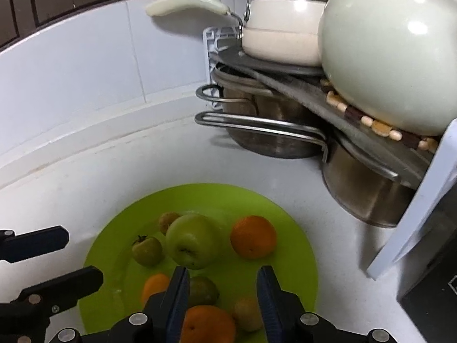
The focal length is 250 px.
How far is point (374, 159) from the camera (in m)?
0.196
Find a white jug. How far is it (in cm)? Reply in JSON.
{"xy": [399, 51], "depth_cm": 10.1}
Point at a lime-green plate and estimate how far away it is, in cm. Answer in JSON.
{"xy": [293, 251], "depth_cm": 21.8}
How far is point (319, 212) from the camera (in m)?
0.272
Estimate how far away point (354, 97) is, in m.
0.159
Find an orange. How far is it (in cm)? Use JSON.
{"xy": [208, 331], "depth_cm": 15.2}
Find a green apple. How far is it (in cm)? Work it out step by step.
Pixel: (192, 239)
Endpoints: (169, 226), (217, 257)
Size in pixels = sqrt((217 - 169)**2 + (257 - 226)**2) = 57 px
Real size ~ 4.9 cm
Depth = focal length * real size / size in pixels = 250 * 4.9 / 57 = 21.5 cm
